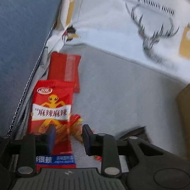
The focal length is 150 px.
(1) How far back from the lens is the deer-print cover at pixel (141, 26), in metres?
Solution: 0.398 m
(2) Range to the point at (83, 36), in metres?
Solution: 0.347 m
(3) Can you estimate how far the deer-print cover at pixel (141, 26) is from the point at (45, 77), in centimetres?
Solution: 33.2 cm
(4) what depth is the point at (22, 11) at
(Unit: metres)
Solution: 0.123 m
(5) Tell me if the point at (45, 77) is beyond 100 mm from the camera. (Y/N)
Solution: Y
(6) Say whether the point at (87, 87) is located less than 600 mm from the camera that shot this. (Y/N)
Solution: Y
